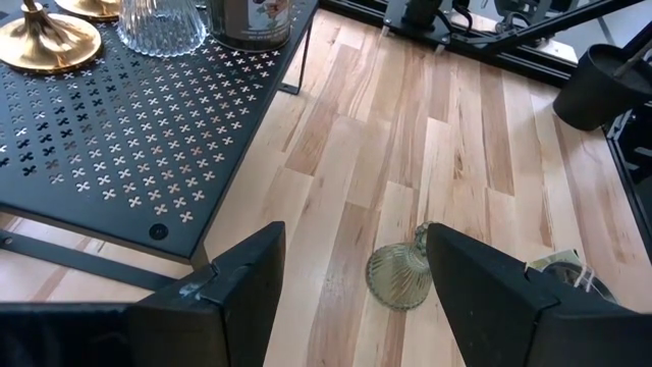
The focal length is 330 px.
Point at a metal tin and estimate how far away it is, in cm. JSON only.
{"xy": [248, 21], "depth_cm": 26.9}
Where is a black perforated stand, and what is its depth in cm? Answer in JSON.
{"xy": [127, 132], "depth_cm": 22.1}
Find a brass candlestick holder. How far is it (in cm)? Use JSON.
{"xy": [51, 42], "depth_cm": 23.7}
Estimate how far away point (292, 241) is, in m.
0.350
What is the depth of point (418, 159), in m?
0.454
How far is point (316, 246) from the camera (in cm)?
35.3
